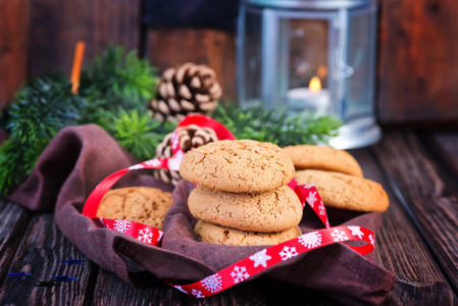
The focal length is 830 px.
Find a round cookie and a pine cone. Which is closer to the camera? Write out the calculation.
Round cookie: at (238, 166), depth: about 48.6 cm
Pine cone: at (186, 93), depth: about 66.7 cm
Depths: 48.6 < 66.7
Closer: round cookie
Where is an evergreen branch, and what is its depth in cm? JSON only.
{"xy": [276, 124], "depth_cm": 66.9}
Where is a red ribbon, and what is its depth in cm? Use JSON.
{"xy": [252, 260], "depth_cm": 47.4}
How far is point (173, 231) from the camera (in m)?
0.506
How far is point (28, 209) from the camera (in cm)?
60.4
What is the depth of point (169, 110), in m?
0.682
